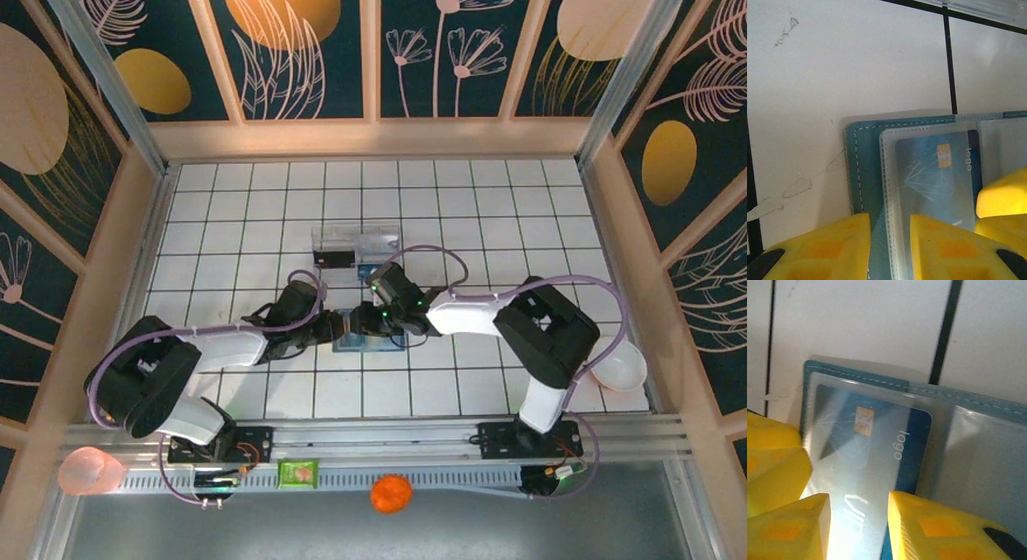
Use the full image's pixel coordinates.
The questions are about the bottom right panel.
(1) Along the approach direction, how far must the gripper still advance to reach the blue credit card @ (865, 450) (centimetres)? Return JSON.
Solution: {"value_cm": 1.5}
